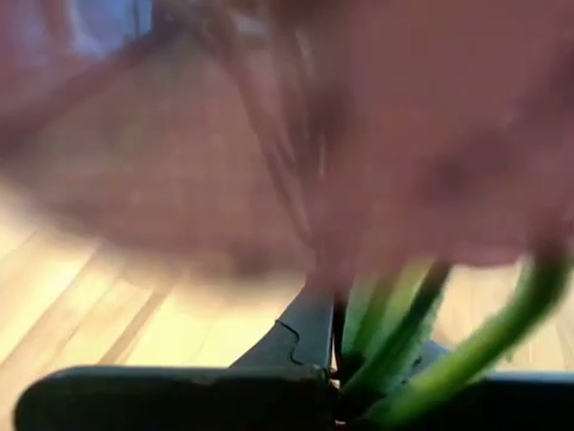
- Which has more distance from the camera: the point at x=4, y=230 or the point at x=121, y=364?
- The point at x=4, y=230.
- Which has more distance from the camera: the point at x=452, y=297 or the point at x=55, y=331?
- The point at x=452, y=297.
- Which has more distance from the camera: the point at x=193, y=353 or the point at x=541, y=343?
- The point at x=541, y=343.
